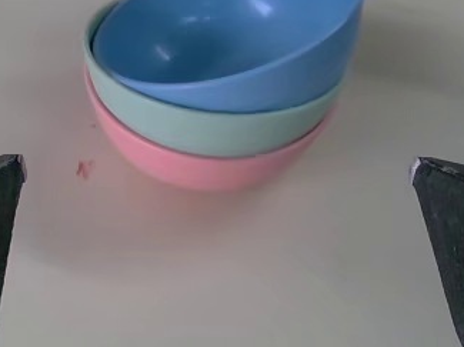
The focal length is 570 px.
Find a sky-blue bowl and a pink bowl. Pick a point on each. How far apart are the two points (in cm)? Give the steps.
Sky-blue bowl: at (247, 30), depth ≈ 32.2 cm
Pink bowl: at (197, 173), depth ≈ 25.3 cm
Difference across the image ≈ 8.3 cm
Depth difference = 32.2 - 25.3 = 6.9 cm
Distance = sqrt(difference across the image^2 + depth difference^2) = sqrt(8.3^2 + 6.9^2) = 10.8 cm
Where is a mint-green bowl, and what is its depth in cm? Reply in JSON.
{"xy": [200, 132], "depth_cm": 23.4}
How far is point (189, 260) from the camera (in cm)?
26.1
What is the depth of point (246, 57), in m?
0.323
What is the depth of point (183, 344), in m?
0.235
